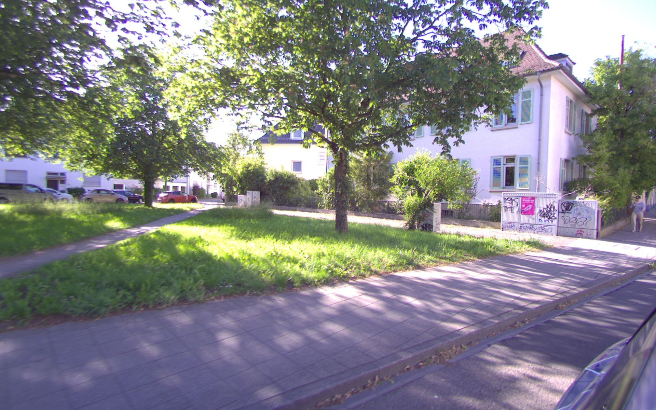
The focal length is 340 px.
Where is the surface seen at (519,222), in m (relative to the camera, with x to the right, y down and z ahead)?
(8.03, 0.85, 13.93)

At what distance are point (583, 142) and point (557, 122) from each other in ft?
18.4

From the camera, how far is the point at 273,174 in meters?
28.3

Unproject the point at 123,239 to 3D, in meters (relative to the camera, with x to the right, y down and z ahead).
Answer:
(-5.21, 0.96, 8.83)

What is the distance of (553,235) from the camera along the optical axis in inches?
494

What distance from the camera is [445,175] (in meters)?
11.4

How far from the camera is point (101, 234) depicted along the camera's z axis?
33.4ft

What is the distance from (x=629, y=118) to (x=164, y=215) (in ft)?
84.2

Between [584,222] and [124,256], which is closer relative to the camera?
[124,256]

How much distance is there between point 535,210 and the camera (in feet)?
44.2

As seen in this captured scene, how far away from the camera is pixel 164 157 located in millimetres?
23373

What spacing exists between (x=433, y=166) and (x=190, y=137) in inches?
730

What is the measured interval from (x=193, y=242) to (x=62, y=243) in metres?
3.12

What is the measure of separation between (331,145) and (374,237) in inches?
142

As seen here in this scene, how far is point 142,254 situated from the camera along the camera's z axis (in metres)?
6.38

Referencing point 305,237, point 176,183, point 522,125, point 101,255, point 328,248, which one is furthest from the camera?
point 176,183

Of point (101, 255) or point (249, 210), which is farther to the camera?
point (249, 210)

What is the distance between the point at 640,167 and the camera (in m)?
17.6

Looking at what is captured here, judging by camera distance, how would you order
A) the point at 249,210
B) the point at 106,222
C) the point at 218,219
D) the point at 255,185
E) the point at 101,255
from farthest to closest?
the point at 255,185, the point at 249,210, the point at 218,219, the point at 106,222, the point at 101,255

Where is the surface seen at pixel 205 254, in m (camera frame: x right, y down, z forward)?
(-2.31, 1.00, 6.64)

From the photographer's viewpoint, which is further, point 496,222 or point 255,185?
point 255,185

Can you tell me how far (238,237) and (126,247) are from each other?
379cm

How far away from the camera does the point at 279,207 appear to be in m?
27.9
